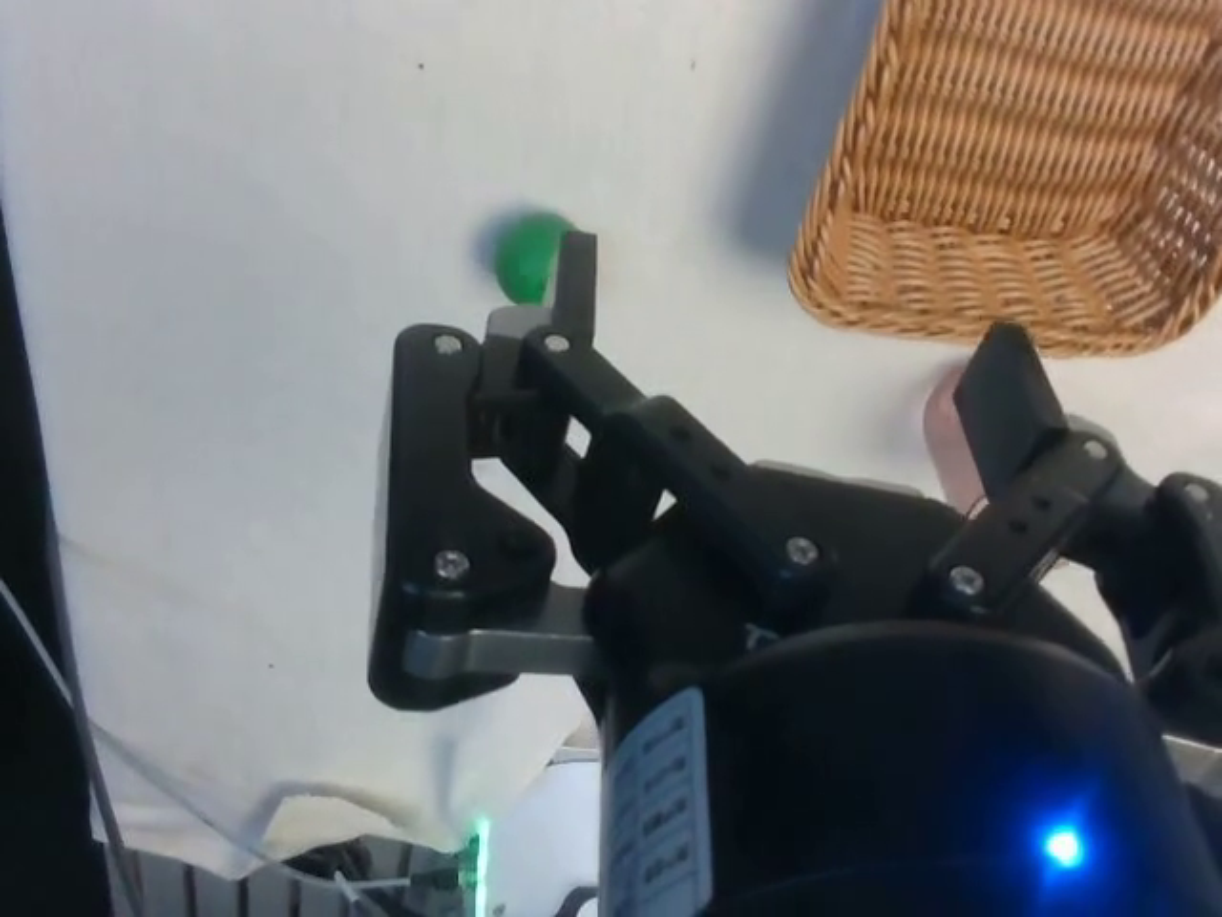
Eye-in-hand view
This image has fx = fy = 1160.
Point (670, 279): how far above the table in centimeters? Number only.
0.0

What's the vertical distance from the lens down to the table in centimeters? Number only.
48.4

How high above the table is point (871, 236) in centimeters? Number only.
1.9

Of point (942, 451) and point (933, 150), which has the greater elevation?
point (942, 451)

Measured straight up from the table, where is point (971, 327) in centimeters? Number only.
6.1

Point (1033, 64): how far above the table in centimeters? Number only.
1.6

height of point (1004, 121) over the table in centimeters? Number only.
1.6

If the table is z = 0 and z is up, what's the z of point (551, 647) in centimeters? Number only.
38.7

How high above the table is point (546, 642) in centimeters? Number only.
38.7

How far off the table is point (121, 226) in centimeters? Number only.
0.0

